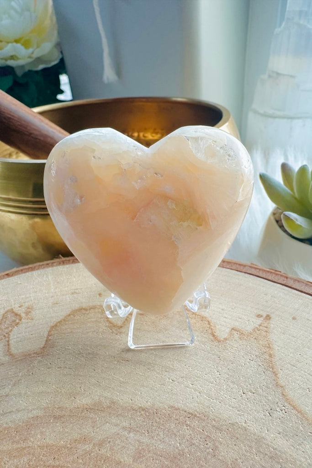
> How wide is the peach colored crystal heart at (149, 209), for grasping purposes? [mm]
74 millimeters
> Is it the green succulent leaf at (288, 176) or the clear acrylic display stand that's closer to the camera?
the clear acrylic display stand
